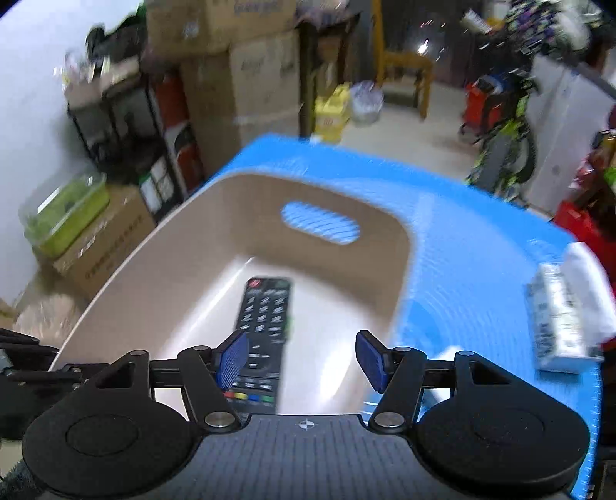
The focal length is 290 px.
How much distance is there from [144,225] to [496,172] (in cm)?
107.1

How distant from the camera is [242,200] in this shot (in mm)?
288

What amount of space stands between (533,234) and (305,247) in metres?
0.40

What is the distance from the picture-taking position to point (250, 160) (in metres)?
0.49

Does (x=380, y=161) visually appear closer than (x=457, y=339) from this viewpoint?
No

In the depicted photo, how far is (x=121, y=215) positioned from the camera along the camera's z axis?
0.79 m

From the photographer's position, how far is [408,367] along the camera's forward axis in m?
0.08

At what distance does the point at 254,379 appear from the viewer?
8.45 inches

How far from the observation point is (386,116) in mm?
1665

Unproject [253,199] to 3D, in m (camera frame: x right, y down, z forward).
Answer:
(-0.055, -0.074, 0.289)

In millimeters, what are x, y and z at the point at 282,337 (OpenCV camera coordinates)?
(-21, 59, 245)

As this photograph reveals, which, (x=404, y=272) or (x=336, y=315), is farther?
(x=336, y=315)

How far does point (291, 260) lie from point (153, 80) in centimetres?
90.7

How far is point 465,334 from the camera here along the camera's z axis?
28.3cm

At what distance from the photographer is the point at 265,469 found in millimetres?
42

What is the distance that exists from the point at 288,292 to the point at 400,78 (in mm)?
2106

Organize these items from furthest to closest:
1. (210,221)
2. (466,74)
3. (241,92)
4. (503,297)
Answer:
(466,74)
(241,92)
(503,297)
(210,221)

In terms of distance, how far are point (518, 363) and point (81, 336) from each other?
432mm

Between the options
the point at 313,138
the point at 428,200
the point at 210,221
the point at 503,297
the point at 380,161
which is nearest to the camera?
the point at 210,221

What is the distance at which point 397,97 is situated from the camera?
6.297 ft

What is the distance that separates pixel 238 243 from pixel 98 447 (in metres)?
0.30

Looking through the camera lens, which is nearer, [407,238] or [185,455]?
[185,455]

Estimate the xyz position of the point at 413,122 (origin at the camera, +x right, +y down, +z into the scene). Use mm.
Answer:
(709, -980, 1628)
